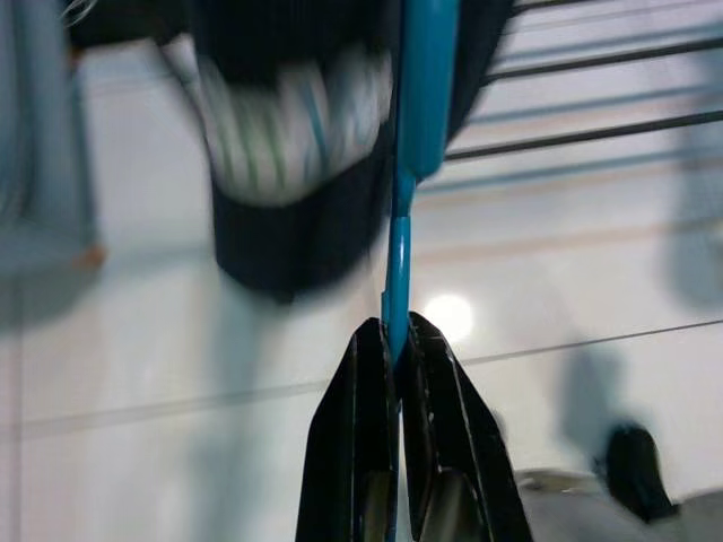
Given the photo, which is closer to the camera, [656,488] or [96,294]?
[656,488]

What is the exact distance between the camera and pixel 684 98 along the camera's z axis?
29.67 inches

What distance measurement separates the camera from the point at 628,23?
0.769 m

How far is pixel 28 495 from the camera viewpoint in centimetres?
68.8

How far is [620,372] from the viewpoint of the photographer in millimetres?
636

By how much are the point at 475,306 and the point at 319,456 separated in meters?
0.624

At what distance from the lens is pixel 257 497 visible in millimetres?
662

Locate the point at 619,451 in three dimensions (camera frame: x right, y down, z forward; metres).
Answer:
(0.337, 0.237, 0.605)

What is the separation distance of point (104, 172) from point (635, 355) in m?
0.896

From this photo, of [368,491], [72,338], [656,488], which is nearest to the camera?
[368,491]

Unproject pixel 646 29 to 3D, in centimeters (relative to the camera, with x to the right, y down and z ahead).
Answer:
(47.5, -40.5, 77.1)

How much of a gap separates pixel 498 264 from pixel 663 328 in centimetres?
24.3

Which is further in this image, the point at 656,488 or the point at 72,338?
the point at 72,338

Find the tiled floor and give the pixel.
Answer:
[136, 372]

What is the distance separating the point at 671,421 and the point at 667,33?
630 mm

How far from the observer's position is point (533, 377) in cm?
64.4

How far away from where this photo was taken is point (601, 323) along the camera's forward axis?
2.141 feet

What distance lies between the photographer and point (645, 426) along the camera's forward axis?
0.619 metres
